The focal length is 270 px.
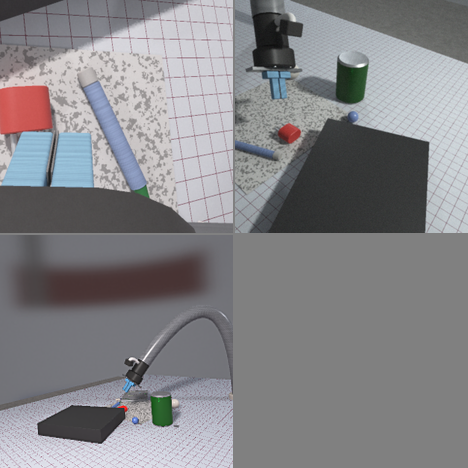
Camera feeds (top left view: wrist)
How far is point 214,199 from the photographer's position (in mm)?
282

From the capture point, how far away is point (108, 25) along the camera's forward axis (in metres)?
0.240

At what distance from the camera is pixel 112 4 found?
0.800ft

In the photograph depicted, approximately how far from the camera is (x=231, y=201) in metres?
0.292

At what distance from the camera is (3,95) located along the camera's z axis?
16.8cm

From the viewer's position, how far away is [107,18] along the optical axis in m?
0.240

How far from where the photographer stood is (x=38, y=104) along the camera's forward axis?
17.6cm
